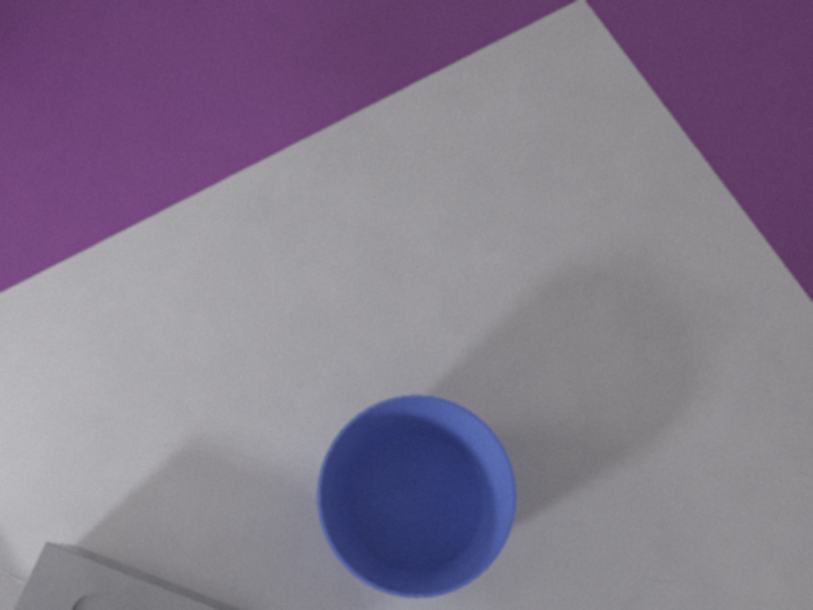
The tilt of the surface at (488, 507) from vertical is 16°.
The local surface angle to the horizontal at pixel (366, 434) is 77°.
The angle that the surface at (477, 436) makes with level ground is 78°.
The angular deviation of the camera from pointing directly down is 18°.
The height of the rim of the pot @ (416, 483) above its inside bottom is 9.0 cm.
